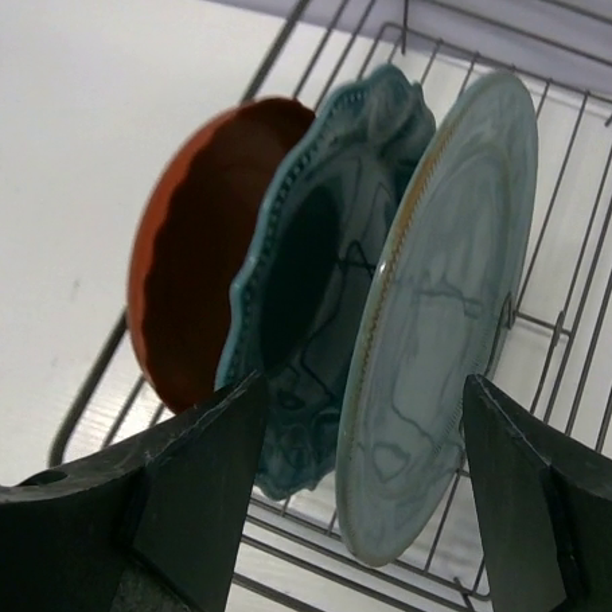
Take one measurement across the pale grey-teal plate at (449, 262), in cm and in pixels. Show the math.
Physical size ≈ 19.2 cm
Edges: (356, 556), (512, 75)
Apparent size = √((512 − 356)² + (556 − 75)²) = 506 px
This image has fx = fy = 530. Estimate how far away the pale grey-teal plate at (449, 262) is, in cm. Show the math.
Distance from the camera = focal length × physical size ÷ apparent size = 530 × 19.2 ÷ 506 = 20.1 cm
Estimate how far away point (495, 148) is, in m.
0.225
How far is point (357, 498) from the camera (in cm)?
17.6
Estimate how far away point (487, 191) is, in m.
0.241
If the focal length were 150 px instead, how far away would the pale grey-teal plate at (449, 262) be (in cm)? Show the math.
Distance from the camera = focal length × physical size ÷ apparent size = 150 × 19.2 ÷ 506 = 5.7 cm
